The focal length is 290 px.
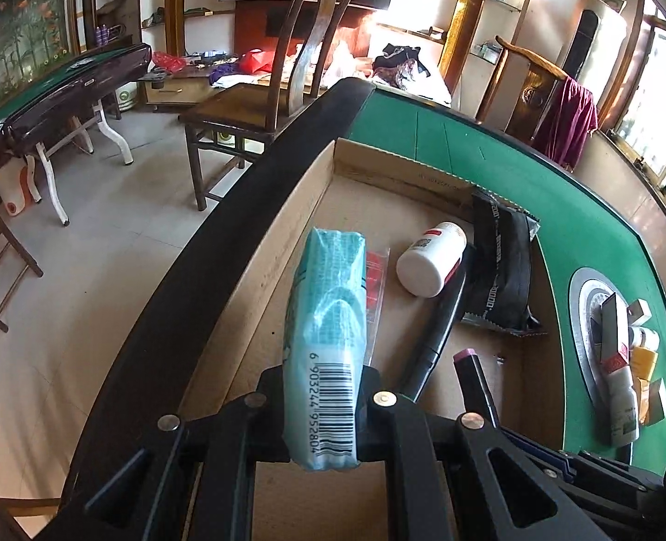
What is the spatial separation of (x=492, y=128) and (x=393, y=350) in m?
0.55

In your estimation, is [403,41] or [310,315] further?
[403,41]

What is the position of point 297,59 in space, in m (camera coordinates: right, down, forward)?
(-0.104, -0.664, 0.712)

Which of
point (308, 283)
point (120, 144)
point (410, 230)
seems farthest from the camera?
point (120, 144)

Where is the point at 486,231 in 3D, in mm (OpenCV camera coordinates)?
(125, -32, 206)

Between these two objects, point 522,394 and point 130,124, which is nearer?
point 522,394

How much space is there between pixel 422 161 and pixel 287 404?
322 millimetres

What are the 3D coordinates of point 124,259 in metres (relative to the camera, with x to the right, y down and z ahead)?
(-0.892, -0.048, 0.989)

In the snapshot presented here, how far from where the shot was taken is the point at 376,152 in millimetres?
234

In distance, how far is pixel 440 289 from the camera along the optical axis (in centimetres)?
17.3

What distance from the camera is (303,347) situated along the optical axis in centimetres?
7.2

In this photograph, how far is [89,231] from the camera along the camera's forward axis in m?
1.03

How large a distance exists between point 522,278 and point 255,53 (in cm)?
216.2

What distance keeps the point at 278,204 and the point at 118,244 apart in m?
1.22

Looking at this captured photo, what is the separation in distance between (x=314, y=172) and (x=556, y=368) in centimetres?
23.0

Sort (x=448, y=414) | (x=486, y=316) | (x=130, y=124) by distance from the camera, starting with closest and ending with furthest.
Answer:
(x=448, y=414) → (x=486, y=316) → (x=130, y=124)

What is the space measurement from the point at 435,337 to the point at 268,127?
86.2cm

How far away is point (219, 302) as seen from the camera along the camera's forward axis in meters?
0.17

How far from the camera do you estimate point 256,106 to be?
897 mm

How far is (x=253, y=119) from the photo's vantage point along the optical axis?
83.3 centimetres

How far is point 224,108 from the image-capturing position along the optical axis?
87.5 cm

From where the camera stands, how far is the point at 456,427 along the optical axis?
65mm

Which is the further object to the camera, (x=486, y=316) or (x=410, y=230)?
(x=410, y=230)
